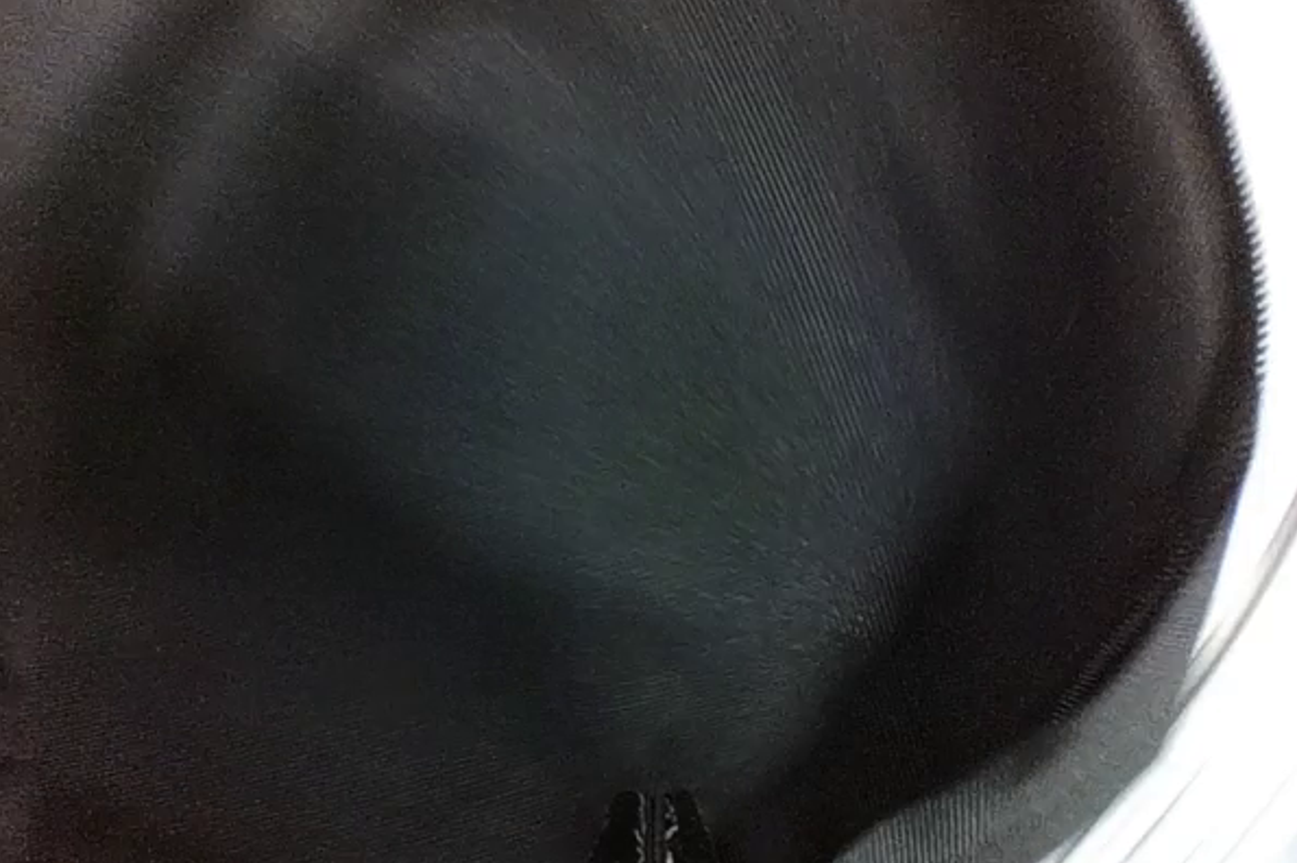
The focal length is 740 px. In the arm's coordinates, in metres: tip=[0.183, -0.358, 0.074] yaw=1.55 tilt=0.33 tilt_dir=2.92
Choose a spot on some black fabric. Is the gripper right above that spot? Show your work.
Black fabric: pixel (572, 369)
Spot straight below the gripper: (654, 721)
Gap right in the picture: about -0.011 m
Gap up in the picture: about 0.060 m
Picture right, in the arm's axes = (cos(yaw), sin(yaw)) = (cos(1.55), sin(1.55)) = (0.021, 1.000)
Picture up, in the arm's axes = (-sin(yaw), cos(yaw)) = (-1.000, 0.021)
Move = gap right * picture right + gap up * picture up = -0.011 * (0.021, 1.000) + 0.060 * (-1.000, 0.021) = (-0.060, -0.010) m
Target = tip + move = (0.183, -0.358) + (-0.060, -0.010) = (0.123, -0.368) m
Distance to move = sqrt((-0.060)^2 + (-0.010)^2) = 0.061 m
Lined up (within 0.02 m)? 0.061 >= 0.02, so no
